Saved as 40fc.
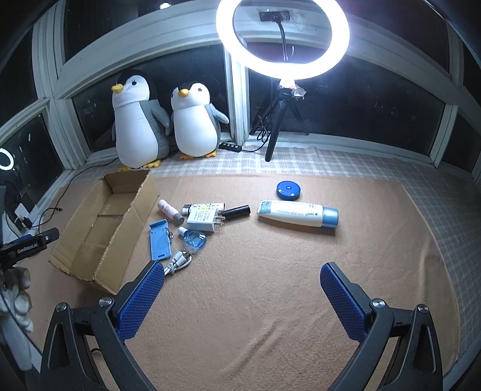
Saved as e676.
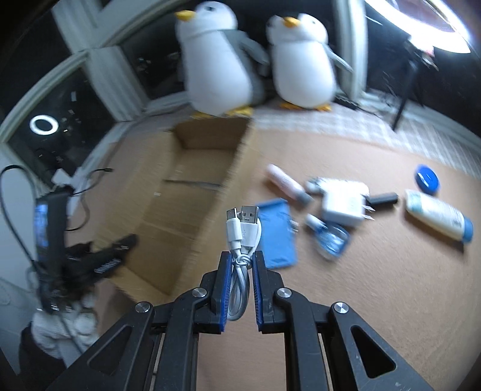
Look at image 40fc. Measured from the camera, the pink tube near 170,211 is 0.332 m away.
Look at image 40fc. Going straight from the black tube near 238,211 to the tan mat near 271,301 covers 0.164 m.
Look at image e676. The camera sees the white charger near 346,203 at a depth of 0.184 m.
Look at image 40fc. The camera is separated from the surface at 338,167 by 0.443 m.
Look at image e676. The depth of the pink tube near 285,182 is 0.224 m.
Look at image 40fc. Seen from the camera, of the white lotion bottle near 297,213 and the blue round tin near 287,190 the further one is the blue round tin.
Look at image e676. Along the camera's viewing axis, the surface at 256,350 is 0.150 m out.
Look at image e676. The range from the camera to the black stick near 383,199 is 0.181 m.
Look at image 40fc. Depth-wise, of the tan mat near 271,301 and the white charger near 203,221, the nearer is the tan mat.
